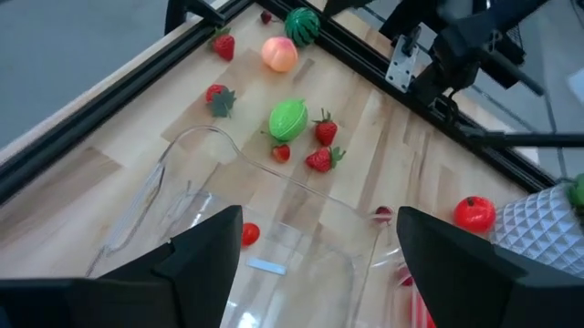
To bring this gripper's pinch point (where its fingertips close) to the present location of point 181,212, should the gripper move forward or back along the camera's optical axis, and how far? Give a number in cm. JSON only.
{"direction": "forward", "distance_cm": 20.8}

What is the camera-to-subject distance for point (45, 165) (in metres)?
0.283

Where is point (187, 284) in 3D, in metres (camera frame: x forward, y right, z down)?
(0.063, -0.023, 0.025)

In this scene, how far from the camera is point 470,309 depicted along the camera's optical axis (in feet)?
0.228

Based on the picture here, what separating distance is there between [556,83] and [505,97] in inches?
50.14

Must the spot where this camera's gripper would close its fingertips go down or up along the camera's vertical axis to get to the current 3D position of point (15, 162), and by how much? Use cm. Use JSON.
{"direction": "up", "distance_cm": 2.3}

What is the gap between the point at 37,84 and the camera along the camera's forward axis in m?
1.145

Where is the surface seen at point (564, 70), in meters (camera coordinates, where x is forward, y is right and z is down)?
(3.583, 3.305, -1.187)

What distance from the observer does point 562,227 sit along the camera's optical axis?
39.6cm

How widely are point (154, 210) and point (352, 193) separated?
0.258 m

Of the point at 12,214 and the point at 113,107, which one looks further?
the point at 113,107

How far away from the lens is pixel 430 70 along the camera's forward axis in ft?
1.751

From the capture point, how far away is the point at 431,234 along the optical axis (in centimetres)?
8.4

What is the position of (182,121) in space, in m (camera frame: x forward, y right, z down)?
(0.368, -0.141, -0.057)

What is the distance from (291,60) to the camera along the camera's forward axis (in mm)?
459

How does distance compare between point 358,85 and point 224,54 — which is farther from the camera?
point 358,85

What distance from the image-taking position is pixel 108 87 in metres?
0.338

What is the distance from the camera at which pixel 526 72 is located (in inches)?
28.57

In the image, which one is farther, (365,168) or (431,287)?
(365,168)

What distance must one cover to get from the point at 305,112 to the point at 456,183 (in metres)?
0.321

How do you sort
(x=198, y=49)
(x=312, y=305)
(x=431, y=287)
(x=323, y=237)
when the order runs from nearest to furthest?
1. (x=431, y=287)
2. (x=312, y=305)
3. (x=323, y=237)
4. (x=198, y=49)

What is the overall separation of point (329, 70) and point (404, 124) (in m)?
0.171

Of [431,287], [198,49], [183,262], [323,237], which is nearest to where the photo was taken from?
[183,262]

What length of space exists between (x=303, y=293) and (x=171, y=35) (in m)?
0.387

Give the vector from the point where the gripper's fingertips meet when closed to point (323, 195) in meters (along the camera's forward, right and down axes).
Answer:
(0.293, 0.029, 0.019)

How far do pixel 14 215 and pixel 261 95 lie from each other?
1.015 ft

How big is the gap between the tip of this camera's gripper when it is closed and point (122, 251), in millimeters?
250
